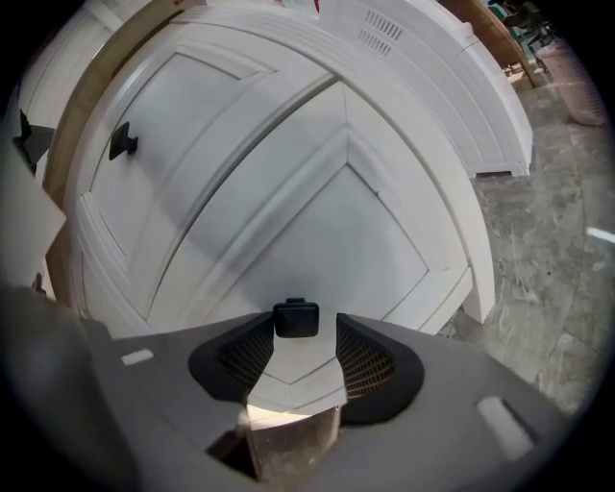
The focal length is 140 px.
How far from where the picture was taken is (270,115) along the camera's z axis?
118mm

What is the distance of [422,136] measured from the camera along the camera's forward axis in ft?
0.400
